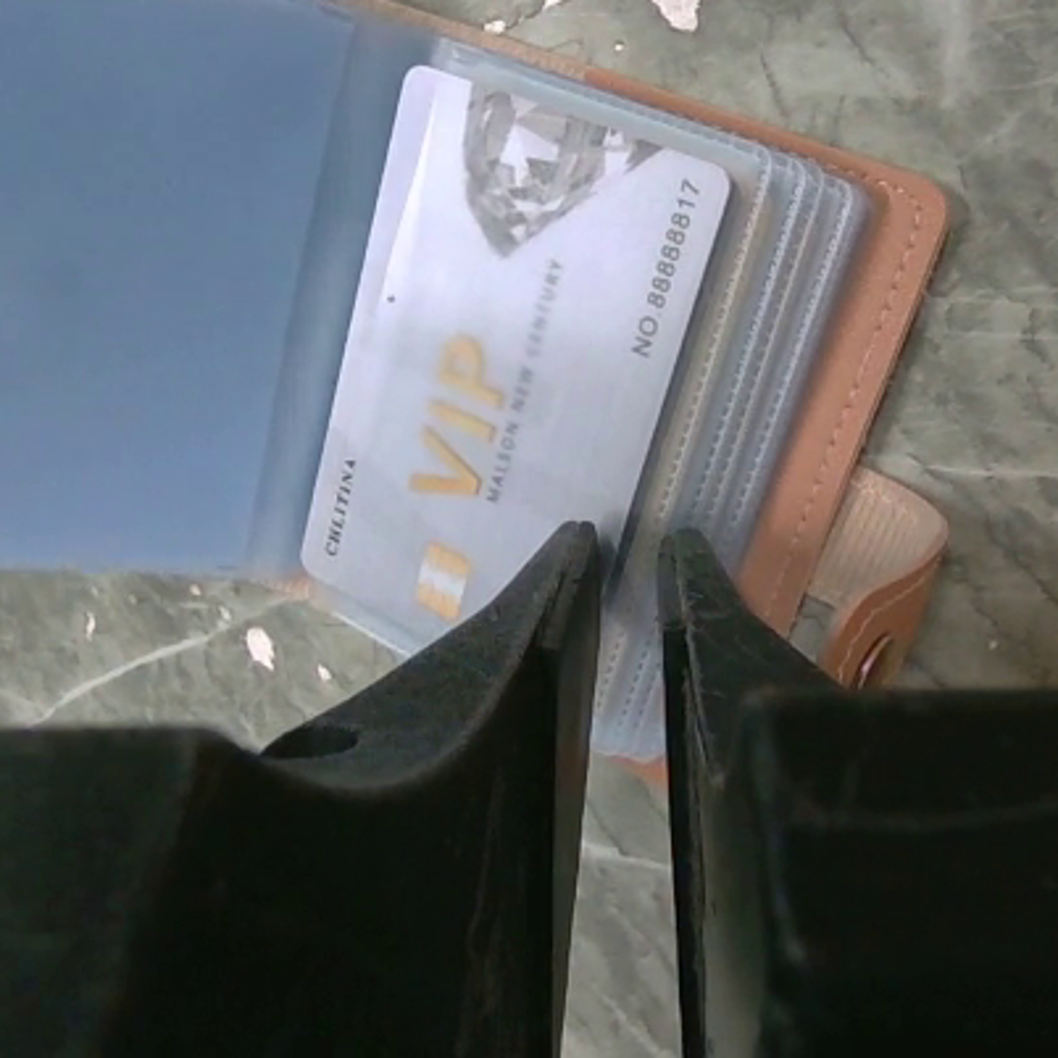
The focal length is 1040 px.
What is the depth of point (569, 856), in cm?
11.1
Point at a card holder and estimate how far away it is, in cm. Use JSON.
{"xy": [846, 538], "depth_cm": 15.4}
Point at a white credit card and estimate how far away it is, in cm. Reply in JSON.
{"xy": [540, 243], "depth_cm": 14.6}
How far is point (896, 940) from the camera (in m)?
0.03
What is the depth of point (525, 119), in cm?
14.4
